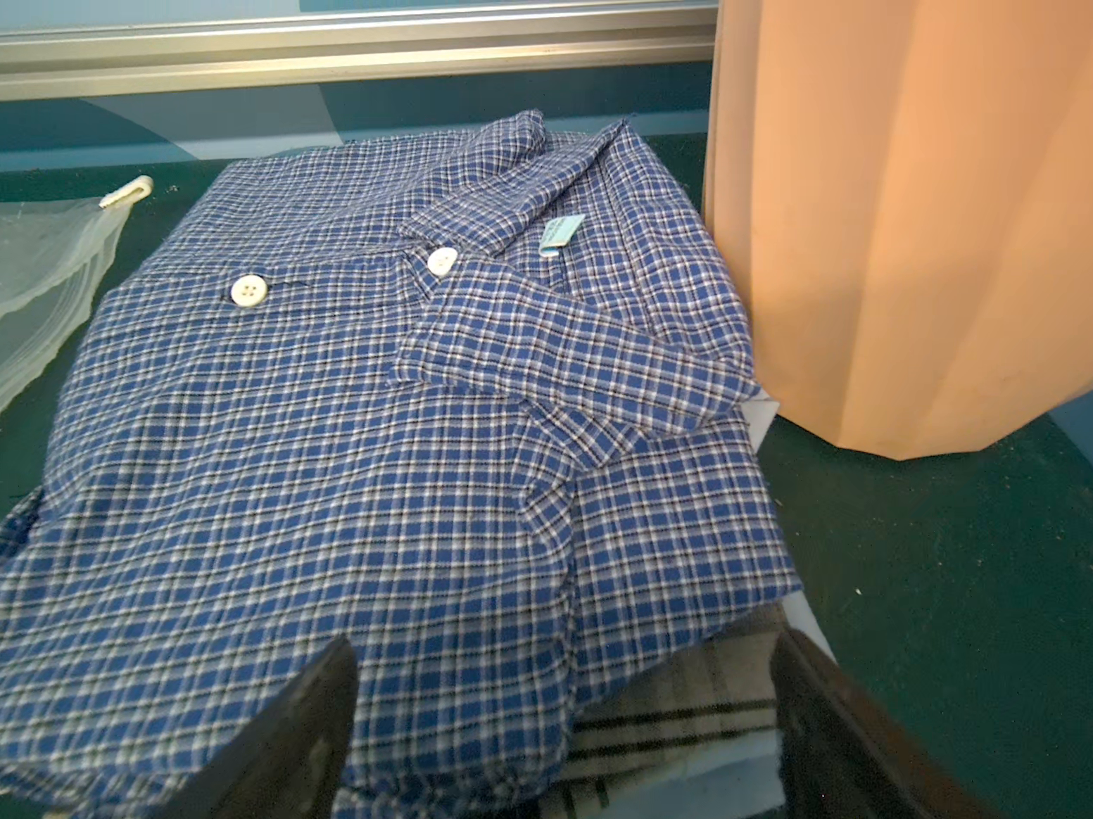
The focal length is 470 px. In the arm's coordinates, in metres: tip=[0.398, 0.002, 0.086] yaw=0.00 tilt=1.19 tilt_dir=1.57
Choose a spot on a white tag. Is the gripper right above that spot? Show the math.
White tag: pixel (560, 230)
Where the gripper would land: (563, 723)
Error right in the picture ≈ 0.002 m
Error up in the picture ≈ 0.179 m
Picture right, in the arm's axes = (cos(yaw), sin(yaw)) = (cos(0.00), sin(0.00)) = (1.000, 0.000)
Picture up, in the arm's axes = (-sin(yaw), cos(yaw)) = (0.000, 1.000)
Move = error right * picture right + error up * picture up = 0.002 * (1.000, 0.000) + 0.179 * (0.000, 1.000) = (0.002, 0.179) m
New position = tip + move = (0.398, 0.002) + (0.002, 0.179) = (0.400, 0.181) m
Distance to move = sqrt(0.002^2 + 0.179^2) = 0.179 m
Lined up (within 0.02 m)? 0.179 >= 0.02, so no
